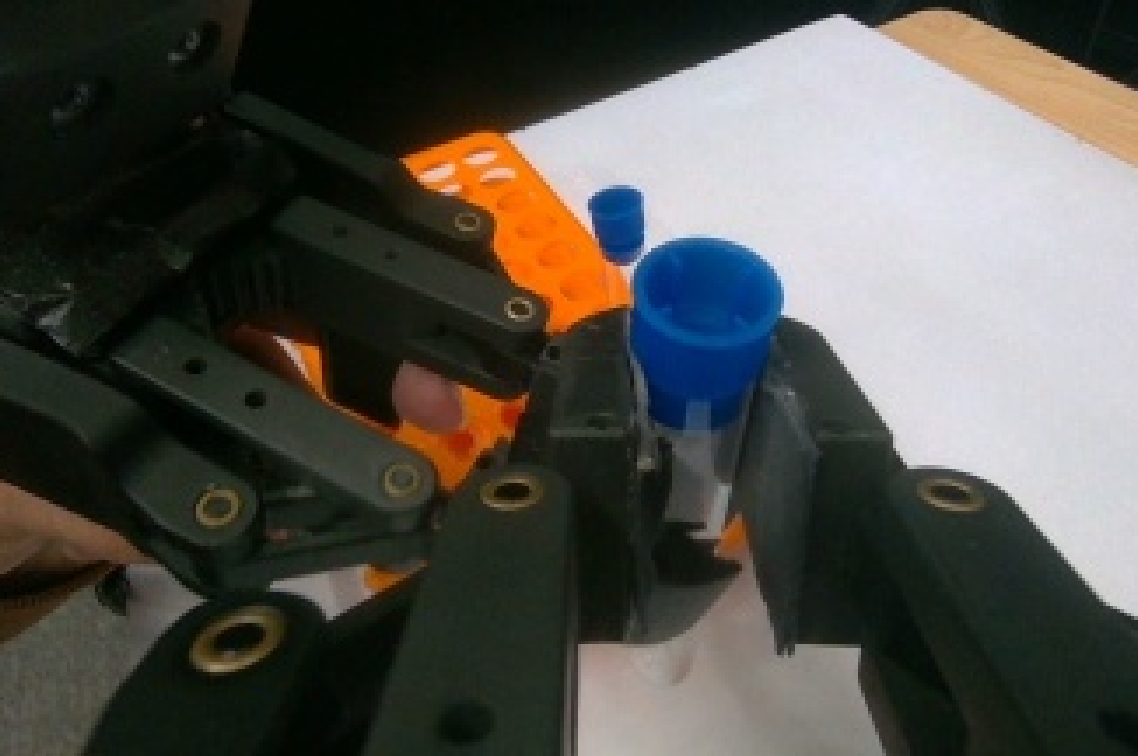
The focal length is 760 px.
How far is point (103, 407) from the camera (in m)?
0.105
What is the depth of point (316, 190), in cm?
15.4
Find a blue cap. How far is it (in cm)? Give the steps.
Position in the image: (614, 204)
Edges: (616, 187), (616, 260)
Span in pixels = 260 - 187 = 73 px
Physical span ≈ 2.2 cm
Distance = focal length × physical span / span in pixels = 760 × 2.2 / 73 = 22.9 cm
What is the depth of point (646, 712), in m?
0.235
